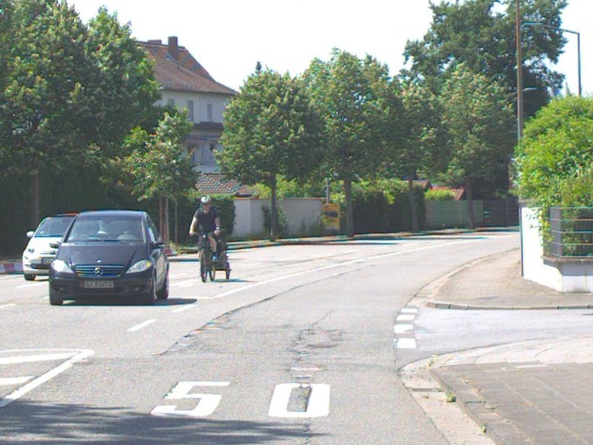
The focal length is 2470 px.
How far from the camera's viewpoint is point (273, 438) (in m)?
17.7

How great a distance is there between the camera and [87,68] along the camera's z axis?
77892 millimetres

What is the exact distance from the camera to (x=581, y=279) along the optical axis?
135 feet

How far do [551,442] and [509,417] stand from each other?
90.9 inches

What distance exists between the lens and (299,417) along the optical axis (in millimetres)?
19587

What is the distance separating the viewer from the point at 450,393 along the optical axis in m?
23.0

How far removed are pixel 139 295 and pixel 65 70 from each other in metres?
37.7

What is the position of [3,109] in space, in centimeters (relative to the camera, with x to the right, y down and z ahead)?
(-927, -356, 7801)

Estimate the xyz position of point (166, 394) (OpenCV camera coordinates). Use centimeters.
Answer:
(-117, 154, 2211)

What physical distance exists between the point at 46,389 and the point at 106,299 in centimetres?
1833

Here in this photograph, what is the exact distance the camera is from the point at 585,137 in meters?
45.1

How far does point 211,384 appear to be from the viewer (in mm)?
23781

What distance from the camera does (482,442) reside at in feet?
57.9

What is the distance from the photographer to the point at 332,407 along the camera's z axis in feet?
68.2

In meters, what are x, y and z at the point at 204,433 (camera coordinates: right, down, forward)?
(-0.67, 1.53, 17.97)

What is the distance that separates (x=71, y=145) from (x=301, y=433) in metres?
60.3

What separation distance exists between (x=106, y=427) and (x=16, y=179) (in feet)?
198

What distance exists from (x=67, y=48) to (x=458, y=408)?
192ft
